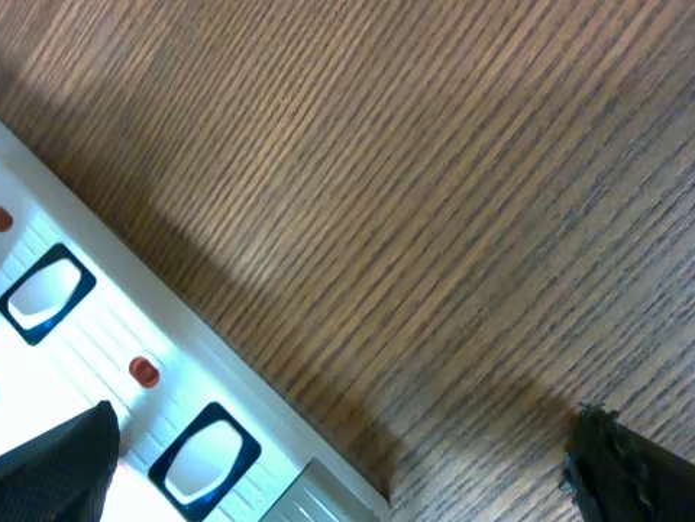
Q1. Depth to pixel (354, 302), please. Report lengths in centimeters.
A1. 11.2

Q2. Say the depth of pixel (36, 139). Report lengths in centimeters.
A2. 13.6

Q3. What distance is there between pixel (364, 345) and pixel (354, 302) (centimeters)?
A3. 1.1

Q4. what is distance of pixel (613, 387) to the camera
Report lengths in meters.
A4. 0.098

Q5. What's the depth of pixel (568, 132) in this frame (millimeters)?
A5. 99

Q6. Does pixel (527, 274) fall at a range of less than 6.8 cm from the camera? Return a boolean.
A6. false

